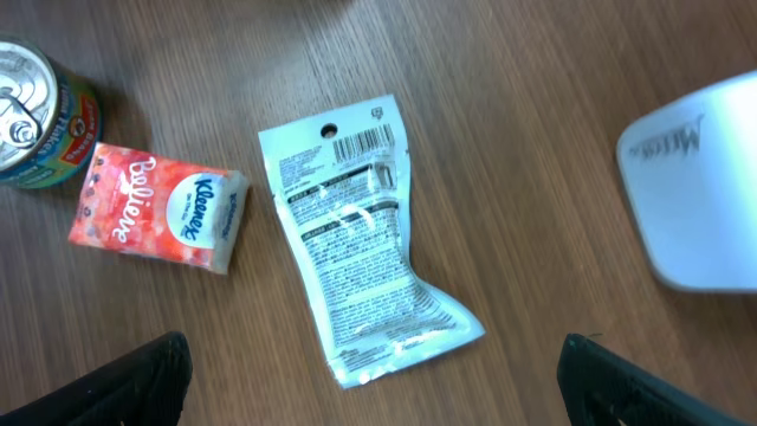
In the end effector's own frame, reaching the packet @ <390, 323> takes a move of 7 mm to the right, 54 mm down and 74 mm forward.
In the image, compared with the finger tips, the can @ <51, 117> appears higher.
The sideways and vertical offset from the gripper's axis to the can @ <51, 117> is 157 mm to the left and 36 mm up.
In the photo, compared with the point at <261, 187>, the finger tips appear lower.
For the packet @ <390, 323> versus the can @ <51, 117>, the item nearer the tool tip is the packet.
